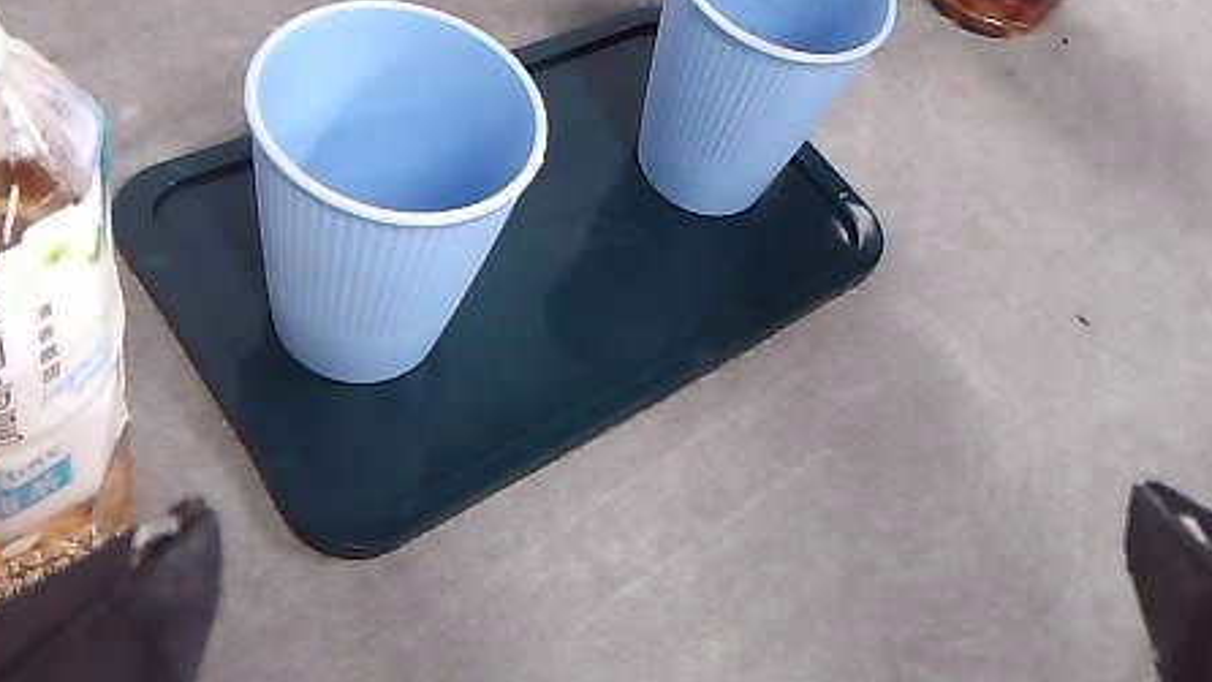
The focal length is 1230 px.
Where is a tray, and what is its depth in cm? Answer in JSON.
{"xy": [612, 294], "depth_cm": 46.5}
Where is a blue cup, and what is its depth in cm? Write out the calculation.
Location: (400, 126)
Opposite edges: (382, 1), (424, 357)
Size in the image = √((424 − 382)² + (357 − 1)²) = 358 px
Physical size ≈ 11.7 cm
Distance from the camera = focal length × physical size / size in the image = 1230 × 11.7 / 358 = 40.2 cm
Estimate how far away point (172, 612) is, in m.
0.111
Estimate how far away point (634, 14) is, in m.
0.560
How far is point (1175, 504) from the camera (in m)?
0.114
